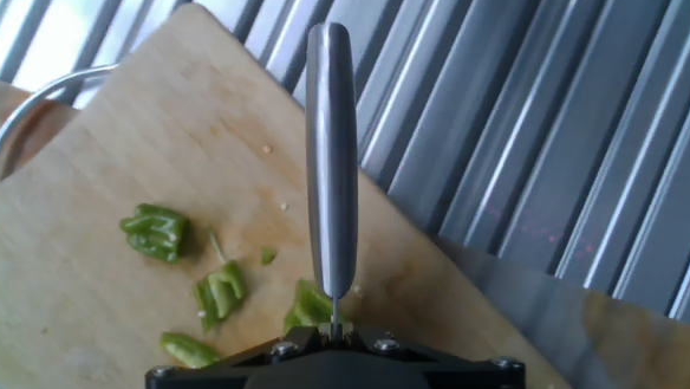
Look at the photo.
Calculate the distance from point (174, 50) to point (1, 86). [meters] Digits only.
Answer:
0.113
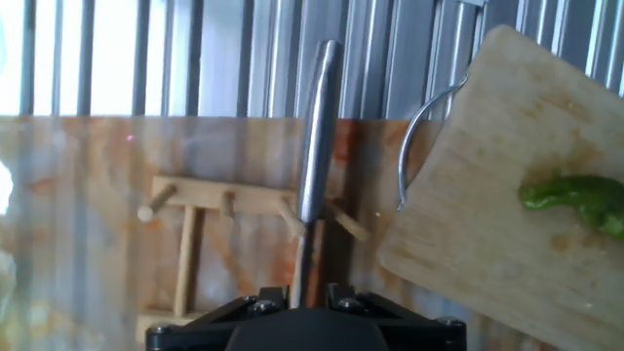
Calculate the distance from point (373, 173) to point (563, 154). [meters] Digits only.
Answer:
0.173
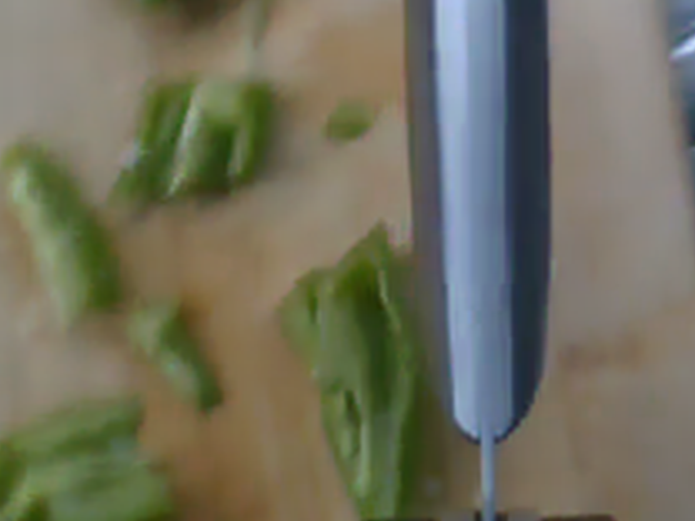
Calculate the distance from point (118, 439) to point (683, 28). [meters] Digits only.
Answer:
0.162
